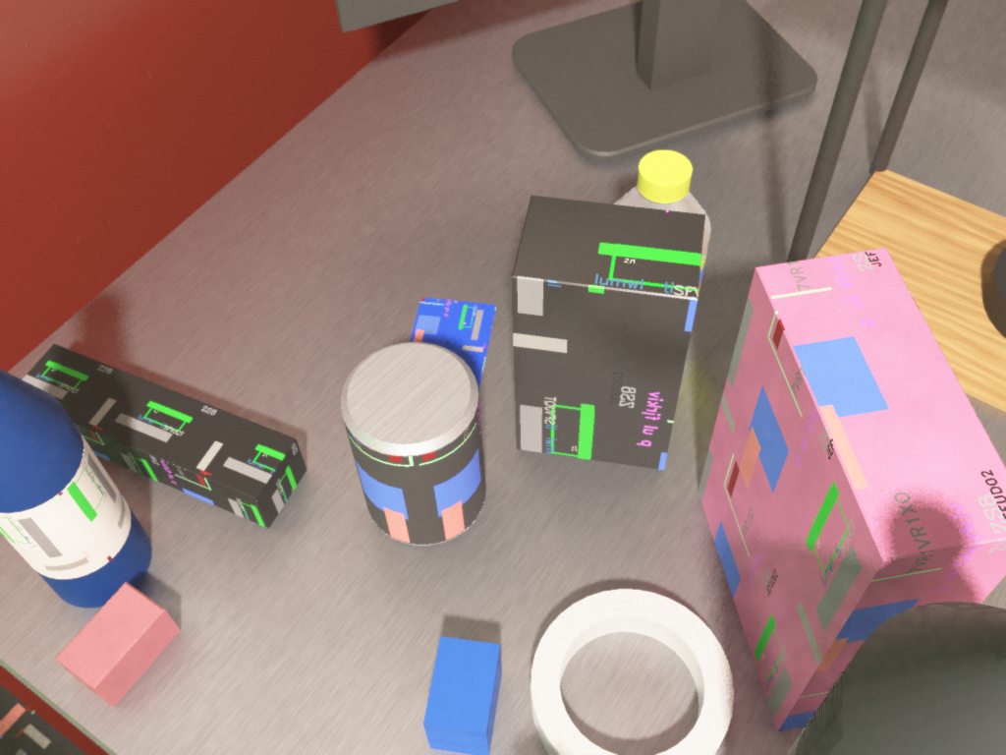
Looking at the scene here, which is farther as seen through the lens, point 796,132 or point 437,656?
point 796,132

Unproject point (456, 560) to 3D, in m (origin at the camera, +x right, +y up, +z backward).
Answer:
(-0.028, -0.109, -0.607)

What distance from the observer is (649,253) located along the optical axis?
52.5cm

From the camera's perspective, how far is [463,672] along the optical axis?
20.66 inches

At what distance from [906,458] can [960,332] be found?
1.085 feet

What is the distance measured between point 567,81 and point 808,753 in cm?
62.2

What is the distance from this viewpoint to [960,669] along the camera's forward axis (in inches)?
11.16

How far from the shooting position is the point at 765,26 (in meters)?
0.89

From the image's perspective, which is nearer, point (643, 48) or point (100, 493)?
point (100, 493)

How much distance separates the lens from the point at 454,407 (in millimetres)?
539

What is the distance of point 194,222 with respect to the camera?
778 millimetres

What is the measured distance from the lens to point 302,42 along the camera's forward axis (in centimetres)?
99.5

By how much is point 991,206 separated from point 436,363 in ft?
1.54

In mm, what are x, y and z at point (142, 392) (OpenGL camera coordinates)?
(-225, -10, -639)

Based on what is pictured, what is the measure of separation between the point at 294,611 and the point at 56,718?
28.83 inches

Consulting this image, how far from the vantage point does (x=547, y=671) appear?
542mm
